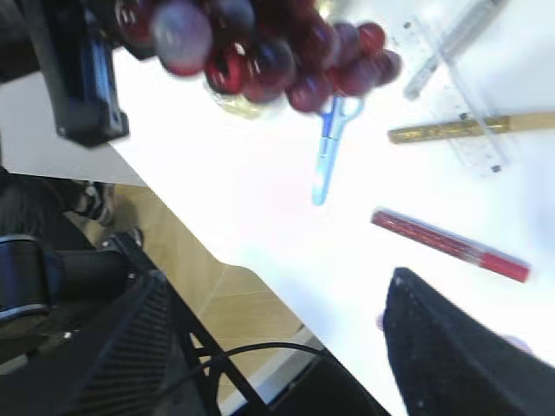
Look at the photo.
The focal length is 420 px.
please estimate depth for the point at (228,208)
Approximately 51.3cm
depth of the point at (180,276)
Approximately 165.2cm
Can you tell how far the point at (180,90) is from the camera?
Approximately 58.4cm
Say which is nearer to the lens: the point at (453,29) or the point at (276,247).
The point at (453,29)
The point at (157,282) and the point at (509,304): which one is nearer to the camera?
The point at (157,282)
